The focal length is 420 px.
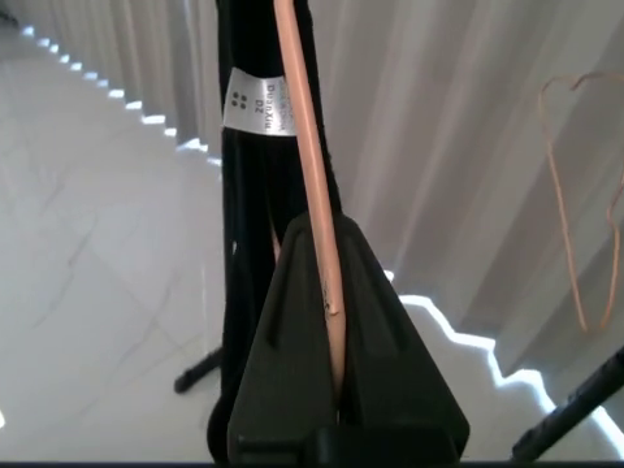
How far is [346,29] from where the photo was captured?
117.9 centimetres

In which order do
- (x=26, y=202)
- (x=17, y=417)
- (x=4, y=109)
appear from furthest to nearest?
1. (x=4, y=109)
2. (x=26, y=202)
3. (x=17, y=417)

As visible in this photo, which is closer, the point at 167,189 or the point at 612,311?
the point at 612,311

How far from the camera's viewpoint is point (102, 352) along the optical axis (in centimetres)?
122.1

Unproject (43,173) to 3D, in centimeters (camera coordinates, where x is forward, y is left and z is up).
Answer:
(180.2, 120.7, 27.2)

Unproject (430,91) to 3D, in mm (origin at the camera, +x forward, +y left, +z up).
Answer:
(1095, -303, 365)

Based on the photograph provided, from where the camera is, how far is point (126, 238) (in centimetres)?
158.1

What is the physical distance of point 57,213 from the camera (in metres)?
1.63

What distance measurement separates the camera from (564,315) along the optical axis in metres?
1.14

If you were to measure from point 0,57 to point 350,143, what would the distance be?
2.59m

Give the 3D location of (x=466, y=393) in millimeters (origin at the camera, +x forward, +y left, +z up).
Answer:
(1286, -459, -476)

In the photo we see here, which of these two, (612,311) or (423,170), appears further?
(423,170)

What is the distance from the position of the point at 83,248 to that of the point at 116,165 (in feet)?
1.80

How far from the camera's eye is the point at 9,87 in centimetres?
231.1

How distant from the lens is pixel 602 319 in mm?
1079

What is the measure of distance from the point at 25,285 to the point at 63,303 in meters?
0.17

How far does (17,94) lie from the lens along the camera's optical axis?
226.9 cm

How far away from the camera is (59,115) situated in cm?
215.6

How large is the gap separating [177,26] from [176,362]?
134.2 centimetres

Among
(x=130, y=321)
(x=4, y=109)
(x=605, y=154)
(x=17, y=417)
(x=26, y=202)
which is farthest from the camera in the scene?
(x=4, y=109)

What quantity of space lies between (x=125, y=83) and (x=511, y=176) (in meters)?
2.05

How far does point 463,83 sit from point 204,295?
3.327 feet
